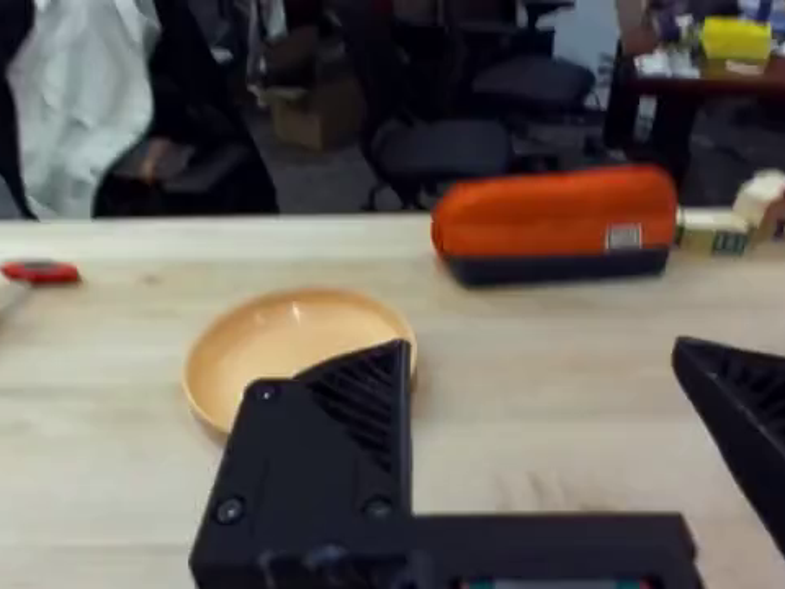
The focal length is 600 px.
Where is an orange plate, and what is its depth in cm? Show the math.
Pixel: (295, 328)
Edge pixels: (183, 384), (399, 314)
Span in the image = √((399 - 183)² + (384 - 314)²) = 227 px
Real span ≈ 17.9 cm
Distance = focal length · real span / span in the image = 600 · 17.9 / 227 = 47.3 cm
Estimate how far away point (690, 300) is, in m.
0.551
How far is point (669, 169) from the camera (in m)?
1.801
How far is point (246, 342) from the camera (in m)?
0.505
